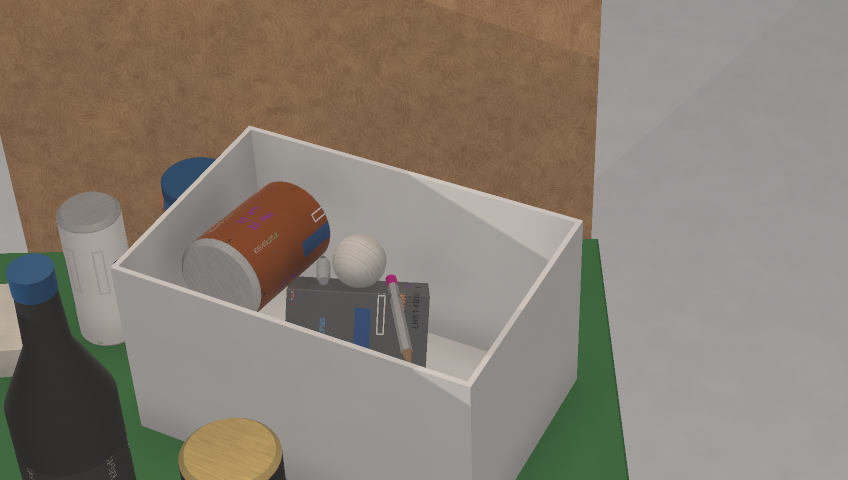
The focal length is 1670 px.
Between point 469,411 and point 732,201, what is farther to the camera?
point 732,201

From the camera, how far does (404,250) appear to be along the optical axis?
4.539 ft

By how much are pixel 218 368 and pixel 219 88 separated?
41.9 centimetres

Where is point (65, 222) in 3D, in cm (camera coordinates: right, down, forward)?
(-29.1, -1.4, 135.3)

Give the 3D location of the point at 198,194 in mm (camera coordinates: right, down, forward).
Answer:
(-180, -36, 1333)

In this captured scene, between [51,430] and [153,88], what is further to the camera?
[153,88]

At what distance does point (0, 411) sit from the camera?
4.518 feet

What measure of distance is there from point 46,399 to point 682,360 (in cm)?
165.6

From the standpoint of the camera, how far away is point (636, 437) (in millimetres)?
2483

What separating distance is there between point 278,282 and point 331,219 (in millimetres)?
124

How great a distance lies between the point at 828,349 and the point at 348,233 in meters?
1.411

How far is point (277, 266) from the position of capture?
128.9 cm

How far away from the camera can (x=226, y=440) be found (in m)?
1.193

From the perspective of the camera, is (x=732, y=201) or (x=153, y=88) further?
(x=732, y=201)

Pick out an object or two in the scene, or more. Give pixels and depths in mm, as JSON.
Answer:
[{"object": "can", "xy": [258, 247], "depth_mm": 1279}, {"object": "plug", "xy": [323, 270], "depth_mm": 1322}]

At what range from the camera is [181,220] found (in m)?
1.319

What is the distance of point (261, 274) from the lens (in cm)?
127.3

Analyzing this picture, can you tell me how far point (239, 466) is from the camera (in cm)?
117.3
